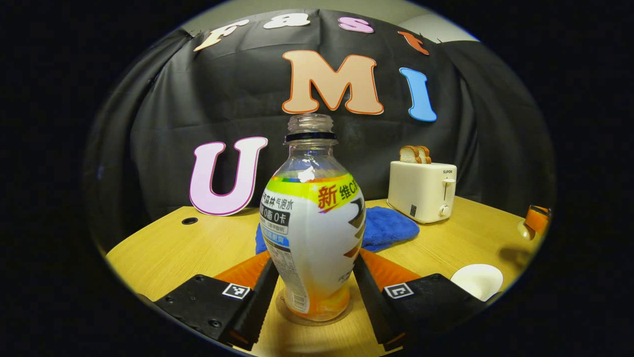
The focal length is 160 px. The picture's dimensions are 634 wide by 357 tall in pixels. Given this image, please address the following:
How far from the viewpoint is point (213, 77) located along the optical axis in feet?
1.526

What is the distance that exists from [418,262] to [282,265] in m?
0.251

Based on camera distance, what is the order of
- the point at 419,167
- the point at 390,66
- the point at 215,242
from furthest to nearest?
the point at 390,66 > the point at 419,167 > the point at 215,242

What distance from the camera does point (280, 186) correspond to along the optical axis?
8.4cm

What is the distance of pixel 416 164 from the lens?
0.390 metres

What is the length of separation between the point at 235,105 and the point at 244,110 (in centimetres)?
5.5

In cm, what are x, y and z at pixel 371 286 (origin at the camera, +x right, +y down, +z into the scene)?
(3.3, 7.5, 7.3)

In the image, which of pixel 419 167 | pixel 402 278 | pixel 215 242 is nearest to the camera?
pixel 402 278

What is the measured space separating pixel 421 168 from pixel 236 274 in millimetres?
457

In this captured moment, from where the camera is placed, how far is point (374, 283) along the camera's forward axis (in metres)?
0.075

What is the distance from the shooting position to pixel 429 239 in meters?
0.268

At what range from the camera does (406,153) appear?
468 mm

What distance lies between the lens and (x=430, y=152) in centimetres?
60.8

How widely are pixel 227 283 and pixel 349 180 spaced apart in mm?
103

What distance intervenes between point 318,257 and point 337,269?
0.022 m

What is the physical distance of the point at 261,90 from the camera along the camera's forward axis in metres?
0.507

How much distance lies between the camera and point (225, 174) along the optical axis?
572mm

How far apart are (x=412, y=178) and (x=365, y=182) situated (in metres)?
0.235

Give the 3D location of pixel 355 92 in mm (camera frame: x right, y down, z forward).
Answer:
(151, -383, 528)

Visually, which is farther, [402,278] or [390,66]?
[390,66]

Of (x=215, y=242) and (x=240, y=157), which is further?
(x=240, y=157)

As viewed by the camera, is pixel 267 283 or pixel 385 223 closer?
pixel 267 283

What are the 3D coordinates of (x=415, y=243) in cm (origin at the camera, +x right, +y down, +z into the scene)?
(20.7, 15.5, 26.3)
